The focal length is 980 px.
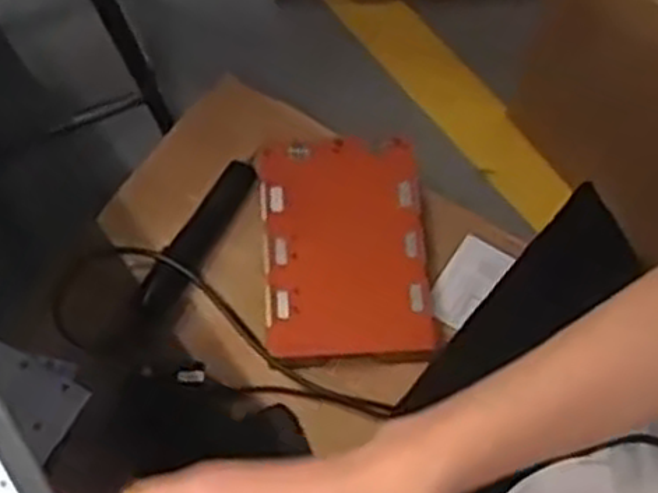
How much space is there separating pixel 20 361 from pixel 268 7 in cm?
71.7

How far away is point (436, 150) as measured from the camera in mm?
1405

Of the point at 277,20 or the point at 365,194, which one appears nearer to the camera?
the point at 365,194

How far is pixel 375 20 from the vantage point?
145.6 cm

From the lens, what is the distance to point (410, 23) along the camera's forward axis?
1438mm

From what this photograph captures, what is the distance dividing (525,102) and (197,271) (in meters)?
0.533

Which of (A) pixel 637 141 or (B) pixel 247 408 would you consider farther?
(A) pixel 637 141

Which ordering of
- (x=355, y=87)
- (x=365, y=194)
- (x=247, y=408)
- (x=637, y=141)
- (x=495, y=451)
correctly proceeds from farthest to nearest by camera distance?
(x=355, y=87) > (x=637, y=141) > (x=365, y=194) > (x=247, y=408) > (x=495, y=451)

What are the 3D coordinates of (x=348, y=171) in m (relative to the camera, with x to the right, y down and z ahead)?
(0.021, -0.083, 1.090)

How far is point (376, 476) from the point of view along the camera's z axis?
477 millimetres

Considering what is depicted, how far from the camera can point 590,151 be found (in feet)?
4.222

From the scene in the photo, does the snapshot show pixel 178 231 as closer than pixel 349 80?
Yes

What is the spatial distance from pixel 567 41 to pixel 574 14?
46mm

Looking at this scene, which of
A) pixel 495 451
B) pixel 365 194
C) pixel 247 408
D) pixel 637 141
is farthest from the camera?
pixel 637 141

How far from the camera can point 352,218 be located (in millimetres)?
1061

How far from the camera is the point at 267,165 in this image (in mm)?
1078

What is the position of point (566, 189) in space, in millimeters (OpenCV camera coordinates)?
(313, -76, 1320)

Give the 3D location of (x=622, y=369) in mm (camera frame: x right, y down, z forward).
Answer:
(143, 60, 490)

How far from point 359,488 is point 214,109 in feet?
2.306

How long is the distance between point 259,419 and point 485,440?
1.691 ft

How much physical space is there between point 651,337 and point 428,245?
1.870 ft

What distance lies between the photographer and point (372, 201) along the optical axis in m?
1.073

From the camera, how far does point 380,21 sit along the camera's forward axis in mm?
1454
